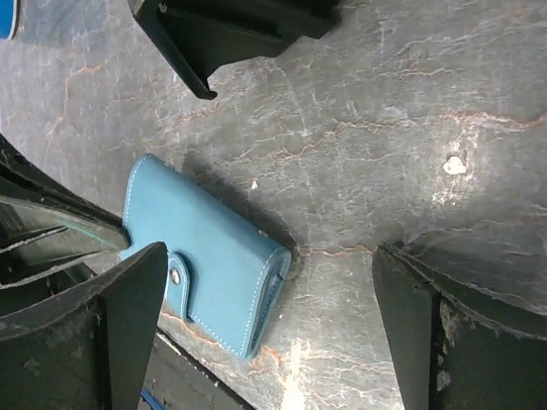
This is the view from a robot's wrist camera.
1. How far back from the lens is the surface at (250,337)?
a) 19.5 cm
b) 3.3 cm
c) 6.0 cm
d) 10.8 cm
a) 19.5 cm
2. How far back from the lens is the surface at (7,11)?
a) 44.5 cm
b) 20.7 cm
c) 206.3 cm
d) 95.8 cm
a) 44.5 cm
3. How far back from the lens is the surface at (209,158)?
a) 33.8 cm
b) 22.5 cm
b) 22.5 cm
4. How far back from the lens is the surface at (539,66)?
a) 11.2 cm
b) 5.3 cm
c) 7.7 cm
a) 11.2 cm
5. How far back from the lens is the surface at (328,102)?
a) 16.5 cm
b) 9.0 cm
a) 16.5 cm
6. How far back from the lens is the surface at (102,154)?
a) 81.2 cm
b) 127.7 cm
c) 51.6 cm
d) 32.8 cm
d) 32.8 cm
7. Find the depth of the surface at (280,391).
a) 96.5 cm
b) 44.3 cm
c) 20.4 cm
c) 20.4 cm
8. How far apart, point to point, are the surface at (250,337) and the surface at (102,154)?
a) 21.6 cm
b) 10.7 cm
c) 30.7 cm
d) 15.2 cm
a) 21.6 cm
